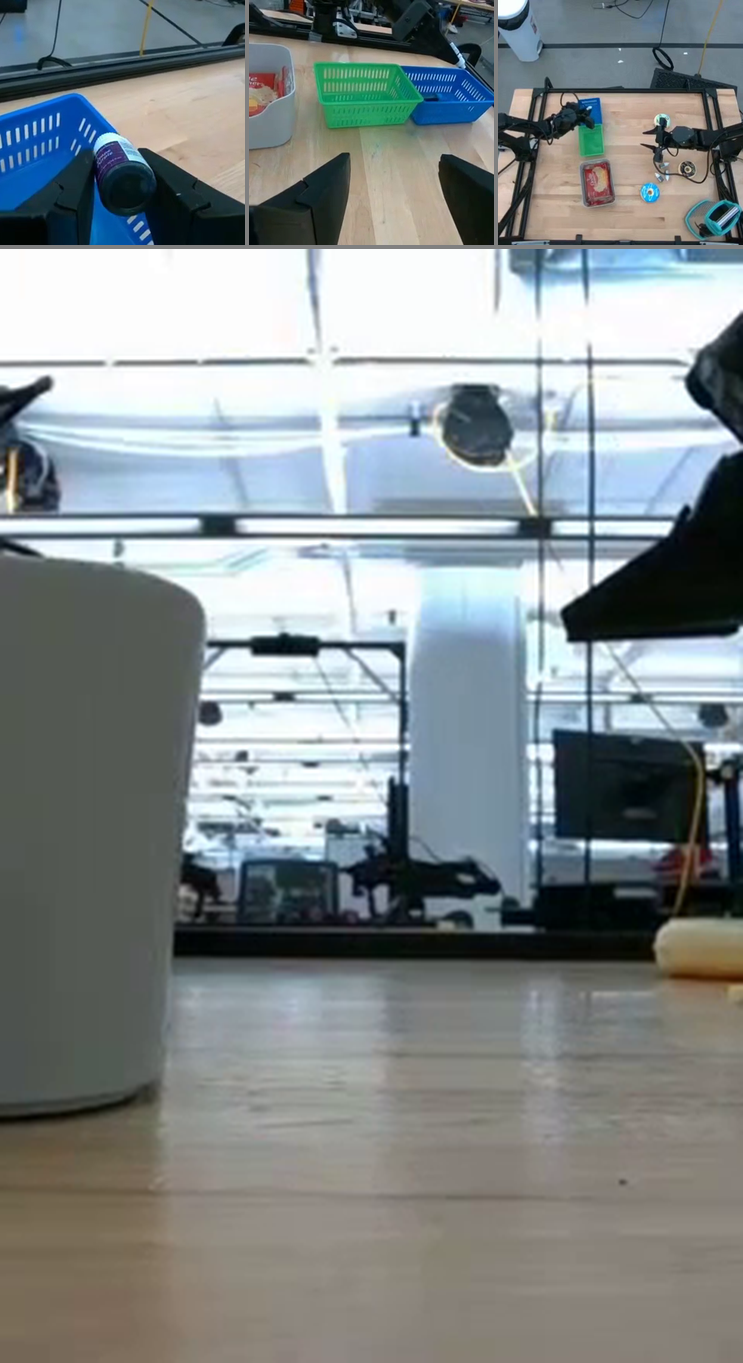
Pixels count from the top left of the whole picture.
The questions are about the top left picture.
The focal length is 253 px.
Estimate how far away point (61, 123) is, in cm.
21.0
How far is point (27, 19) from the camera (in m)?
2.167
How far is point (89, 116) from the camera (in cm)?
19.8
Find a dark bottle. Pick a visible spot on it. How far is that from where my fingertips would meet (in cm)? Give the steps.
Where the fingertips would meet: pixel (114, 157), depth: about 11.0 cm
Dark bottle: pixel (120, 174), depth: about 7.9 cm
Forward = object depth - fingertip depth = 7.9 - 11.0 = -3.1 cm
Right of the fingertips: about -0.1 cm
Down from the fingertips: about 0.0 cm
Distance = sqrt(forward^2 + right^2 + down^2) = sqrt((-3.1)^2 + (-0.1)^2 + 0.0^2) = 3.1 cm
